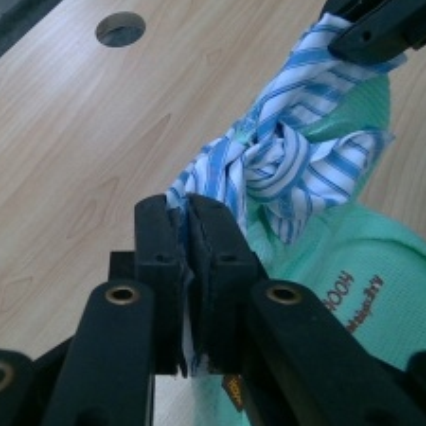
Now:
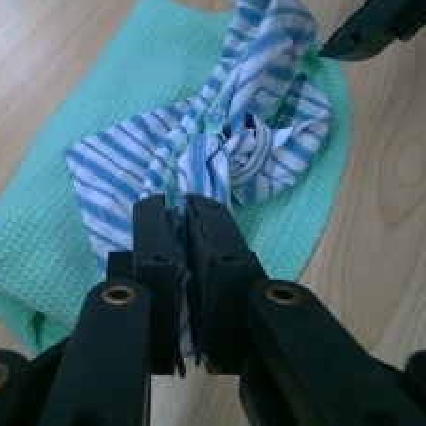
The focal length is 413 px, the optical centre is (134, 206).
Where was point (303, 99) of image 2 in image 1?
moved
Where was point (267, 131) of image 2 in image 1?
moved
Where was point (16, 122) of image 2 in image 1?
hidden
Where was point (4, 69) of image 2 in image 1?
hidden
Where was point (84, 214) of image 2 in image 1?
hidden
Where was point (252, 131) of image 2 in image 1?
moved
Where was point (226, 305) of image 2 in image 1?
on the gripper
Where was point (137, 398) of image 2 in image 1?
on the gripper
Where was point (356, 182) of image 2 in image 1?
out of view
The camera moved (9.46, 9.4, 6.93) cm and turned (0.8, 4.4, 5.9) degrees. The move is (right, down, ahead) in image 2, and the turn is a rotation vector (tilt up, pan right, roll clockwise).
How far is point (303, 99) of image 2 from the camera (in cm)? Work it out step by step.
In image 1: it moved, so can't triangulate
Estimated depth: about 17.8 cm
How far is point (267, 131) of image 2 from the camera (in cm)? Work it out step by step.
In image 1: it moved, so can't triangulate
Estimated depth: about 16.2 cm
